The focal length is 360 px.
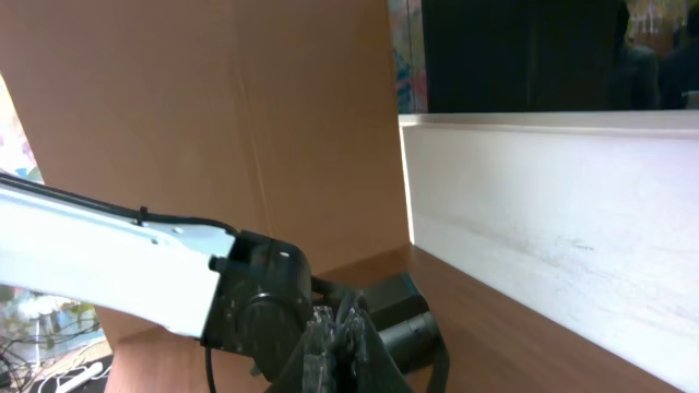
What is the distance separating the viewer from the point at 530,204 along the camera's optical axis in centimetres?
67.8

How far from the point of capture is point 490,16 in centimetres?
92.5

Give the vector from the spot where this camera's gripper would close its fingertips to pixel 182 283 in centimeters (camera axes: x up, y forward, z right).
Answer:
(-1.9, 12.2, -10.0)

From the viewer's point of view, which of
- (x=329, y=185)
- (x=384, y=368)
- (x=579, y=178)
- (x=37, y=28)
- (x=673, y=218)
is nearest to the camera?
(x=384, y=368)

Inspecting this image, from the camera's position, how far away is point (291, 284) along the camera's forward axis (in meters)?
0.226

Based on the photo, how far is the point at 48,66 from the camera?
645 mm

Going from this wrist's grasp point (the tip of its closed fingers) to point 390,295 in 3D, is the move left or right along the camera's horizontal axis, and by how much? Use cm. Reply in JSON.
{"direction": "right", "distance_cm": 3.2}

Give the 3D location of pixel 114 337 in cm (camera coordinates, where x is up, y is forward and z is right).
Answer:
(-32.2, 79.2, -52.4)

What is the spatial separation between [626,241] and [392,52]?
2.199 ft

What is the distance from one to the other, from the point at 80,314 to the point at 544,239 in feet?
8.310

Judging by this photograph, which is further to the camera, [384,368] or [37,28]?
[37,28]

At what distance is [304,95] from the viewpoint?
2.811 feet

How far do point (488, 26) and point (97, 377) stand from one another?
2.389 metres

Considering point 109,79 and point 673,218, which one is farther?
point 109,79

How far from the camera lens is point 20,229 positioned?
0.656ft

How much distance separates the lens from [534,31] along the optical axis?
2.944 ft

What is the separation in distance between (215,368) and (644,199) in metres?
0.769

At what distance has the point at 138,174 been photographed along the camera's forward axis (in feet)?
2.439

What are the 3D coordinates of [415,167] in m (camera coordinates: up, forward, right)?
(0.078, 0.999, 0.195)

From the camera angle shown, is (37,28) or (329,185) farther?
(329,185)

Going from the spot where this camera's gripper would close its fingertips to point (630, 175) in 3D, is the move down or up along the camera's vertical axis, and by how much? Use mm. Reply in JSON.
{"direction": "up", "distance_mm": 64}

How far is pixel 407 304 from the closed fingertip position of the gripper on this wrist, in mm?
170

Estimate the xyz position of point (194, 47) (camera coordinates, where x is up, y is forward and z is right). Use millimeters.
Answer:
(309, 736, -316)

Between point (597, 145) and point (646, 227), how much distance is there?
0.136 meters

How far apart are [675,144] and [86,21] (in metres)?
0.967

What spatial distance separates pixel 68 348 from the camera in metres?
2.073

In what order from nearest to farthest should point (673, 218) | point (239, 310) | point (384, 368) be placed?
point (384, 368), point (239, 310), point (673, 218)
